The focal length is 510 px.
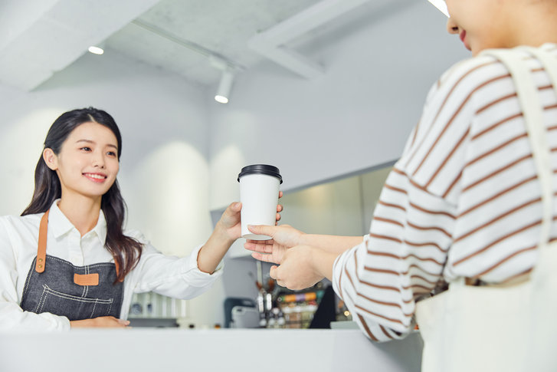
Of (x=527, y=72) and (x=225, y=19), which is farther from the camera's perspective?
(x=225, y=19)

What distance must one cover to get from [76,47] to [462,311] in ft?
9.15

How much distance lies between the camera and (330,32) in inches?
140

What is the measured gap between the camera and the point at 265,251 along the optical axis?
1130 mm

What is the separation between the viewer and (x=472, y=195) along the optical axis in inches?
18.7

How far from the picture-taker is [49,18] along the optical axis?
2.51 m

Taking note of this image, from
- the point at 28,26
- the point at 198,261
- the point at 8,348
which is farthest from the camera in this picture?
the point at 28,26

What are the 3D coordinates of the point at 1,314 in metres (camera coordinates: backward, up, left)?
(-1.19, -0.30, 0.65)

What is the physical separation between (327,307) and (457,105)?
2.67 metres

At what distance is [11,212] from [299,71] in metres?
2.05

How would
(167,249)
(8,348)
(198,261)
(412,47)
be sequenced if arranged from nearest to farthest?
1. (8,348)
2. (198,261)
3. (412,47)
4. (167,249)

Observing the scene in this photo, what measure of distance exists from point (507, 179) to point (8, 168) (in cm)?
326

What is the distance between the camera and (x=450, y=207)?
498mm

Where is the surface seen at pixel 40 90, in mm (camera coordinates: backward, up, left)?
(-3344, 626, 1569)

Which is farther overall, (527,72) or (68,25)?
(68,25)

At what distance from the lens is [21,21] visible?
261cm

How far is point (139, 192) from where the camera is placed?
3750 mm

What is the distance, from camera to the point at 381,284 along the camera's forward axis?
55 centimetres

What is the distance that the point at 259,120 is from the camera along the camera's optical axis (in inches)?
155

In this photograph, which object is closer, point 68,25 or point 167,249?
point 68,25

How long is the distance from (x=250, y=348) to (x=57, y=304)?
104 cm

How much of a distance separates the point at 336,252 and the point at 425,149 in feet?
1.32

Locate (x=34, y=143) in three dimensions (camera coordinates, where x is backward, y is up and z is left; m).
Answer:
(-3.25, 0.27, 1.56)
